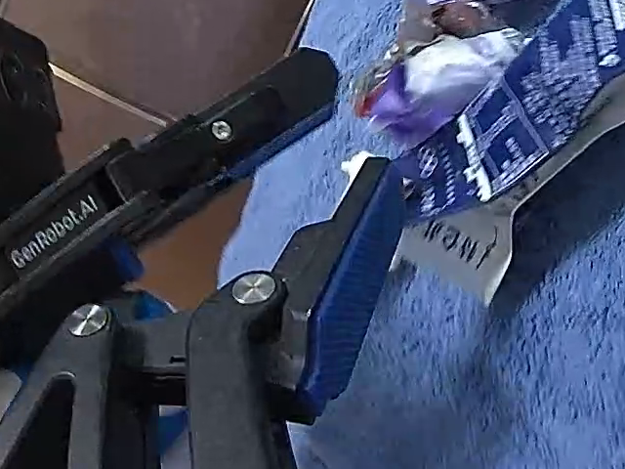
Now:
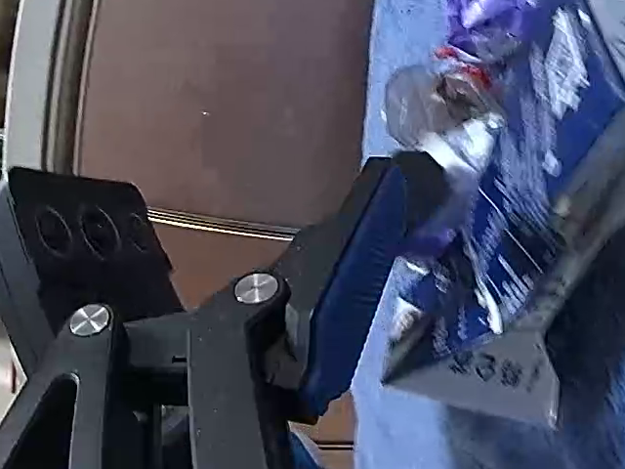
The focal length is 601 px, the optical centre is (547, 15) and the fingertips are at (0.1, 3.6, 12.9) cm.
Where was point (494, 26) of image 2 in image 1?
out of view
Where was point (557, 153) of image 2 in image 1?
[602, 54]
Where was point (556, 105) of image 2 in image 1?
[620, 23]
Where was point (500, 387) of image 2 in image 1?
[455, 259]
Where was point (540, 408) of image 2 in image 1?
[481, 287]
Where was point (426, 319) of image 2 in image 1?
[411, 187]
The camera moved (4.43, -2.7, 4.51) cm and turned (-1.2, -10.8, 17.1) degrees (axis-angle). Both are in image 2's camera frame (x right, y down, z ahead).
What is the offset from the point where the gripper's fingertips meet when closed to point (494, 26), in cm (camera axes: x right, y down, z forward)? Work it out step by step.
In image 1: out of view, so can't triangulate
Depth ≈ 21.1 cm
Right of the camera = (x − centre x) × depth ÷ focal length = (494 − 547) × 21.1 ÷ 601 = -1.9 cm
Down from the camera = (y − centre y) × depth ÷ focal length = (26 − 15) × 21.1 ÷ 601 = 0.4 cm
From the fingertips = (right, down, depth) − fingertips = (-1.9, 0.4, 21.1) − (0.1, 3.6, 12.9) = (-2.0, -3.2, 8.2) cm
If I closed now, would that point be between the fingertips? no
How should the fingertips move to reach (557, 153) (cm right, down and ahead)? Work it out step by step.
In image 1: (602, 54)
Lens distortion: small
Without the rotation = (602, 54) rotated by (1.2, 10.8, -17.1) degrees = (725, 7)
Parallax in x = 725 − 557 = 168 px
Pixels from centre = 725 − 547 = 178 px
Depth = (focal length × move right − pixels from centre × move ahead) ÷ parallax = (601 × 4.43 − 178 × 4.51) ÷ 168 = (2662.43 − 802.78) ÷ 168 = 1859.65 ÷ 168 = 11.1 cm
Right of the camera = (x − centre x) × depth ÷ focal length = (557 − 547) × 11.1 ÷ 601 = 0.2 cm
Down from the camera = (y − centre y) × depth ÷ focal length = (153 − 15) × 11.1 ÷ 601 = 2.5 cm
From the fingertips = (right, down, depth) − fingertips = (0.2, 2.5, 11.1) − (0.1, 3.6, 12.9) = (0.1, -1.1, -1.8) cm
If I closed now, would that point be between the fingertips? maybe
